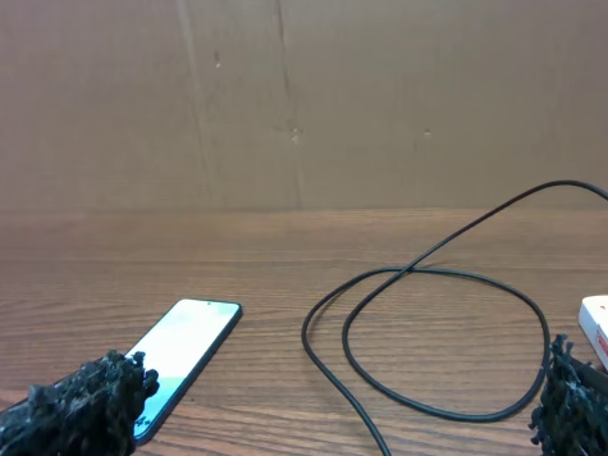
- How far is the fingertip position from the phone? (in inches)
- Distance is 13.2 inches.
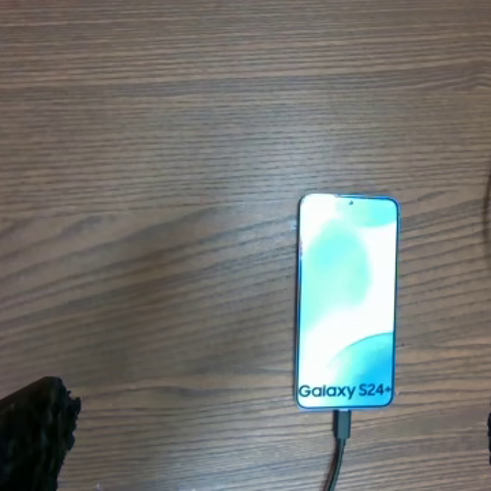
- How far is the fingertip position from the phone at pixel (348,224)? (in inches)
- Distance is 9.6 inches.
